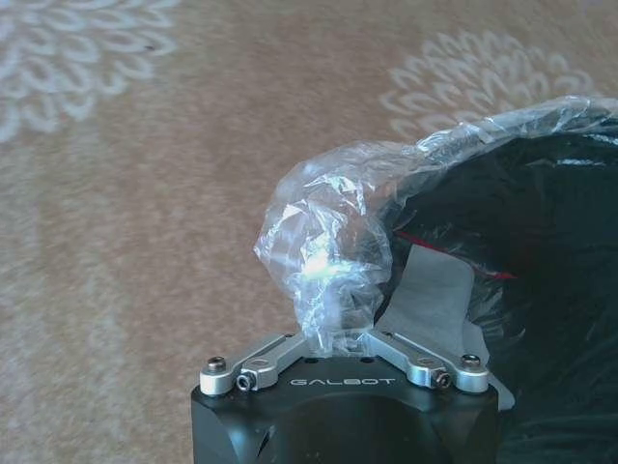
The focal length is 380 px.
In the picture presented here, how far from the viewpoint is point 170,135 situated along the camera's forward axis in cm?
47.0

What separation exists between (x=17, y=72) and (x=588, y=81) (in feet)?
2.852

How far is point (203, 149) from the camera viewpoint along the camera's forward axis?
1.549 ft

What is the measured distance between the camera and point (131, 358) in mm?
369

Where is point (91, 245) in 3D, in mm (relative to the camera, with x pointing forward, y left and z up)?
(403, 234, -9)

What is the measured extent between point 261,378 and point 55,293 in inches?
13.42

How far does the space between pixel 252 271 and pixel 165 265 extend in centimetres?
9.3

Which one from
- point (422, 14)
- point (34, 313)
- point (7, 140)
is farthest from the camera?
point (422, 14)

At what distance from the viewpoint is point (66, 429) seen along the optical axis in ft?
1.109

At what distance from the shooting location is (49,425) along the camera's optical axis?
337 millimetres

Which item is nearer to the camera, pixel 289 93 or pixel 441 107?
pixel 289 93

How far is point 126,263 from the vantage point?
40.3 cm

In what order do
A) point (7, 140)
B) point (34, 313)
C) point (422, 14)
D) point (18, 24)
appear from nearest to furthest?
1. point (34, 313)
2. point (7, 140)
3. point (18, 24)
4. point (422, 14)

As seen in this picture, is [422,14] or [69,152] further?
[422,14]

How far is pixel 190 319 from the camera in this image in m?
0.393

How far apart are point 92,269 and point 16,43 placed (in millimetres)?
326

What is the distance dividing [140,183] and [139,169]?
1.8 cm

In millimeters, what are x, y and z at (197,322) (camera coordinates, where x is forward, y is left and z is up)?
(394, 118, -89)

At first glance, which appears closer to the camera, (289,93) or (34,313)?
(34,313)

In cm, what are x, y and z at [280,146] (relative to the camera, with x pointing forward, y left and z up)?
(49.4, 4.0, 11.7)

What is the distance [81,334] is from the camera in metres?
0.369

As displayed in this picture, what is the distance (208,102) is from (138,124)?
0.091 meters

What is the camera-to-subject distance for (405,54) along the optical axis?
60.2 cm
